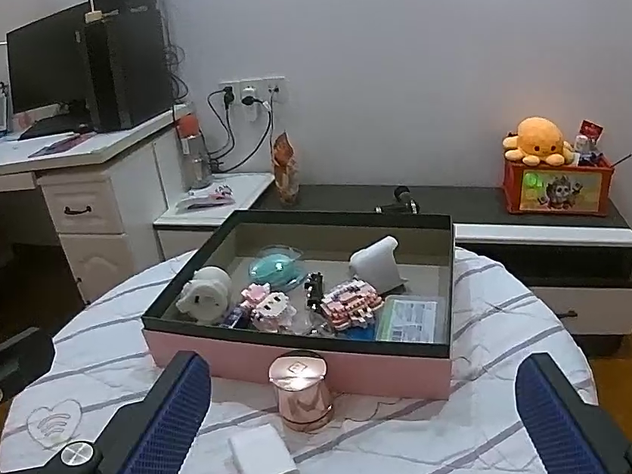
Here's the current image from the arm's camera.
Q1. width of the rose-gold cylinder more than 4 inches?
A1. No

Q2. Measured from the white charger plug, is the pink box near (233, 354) up or down in the camera frame?
A2. up

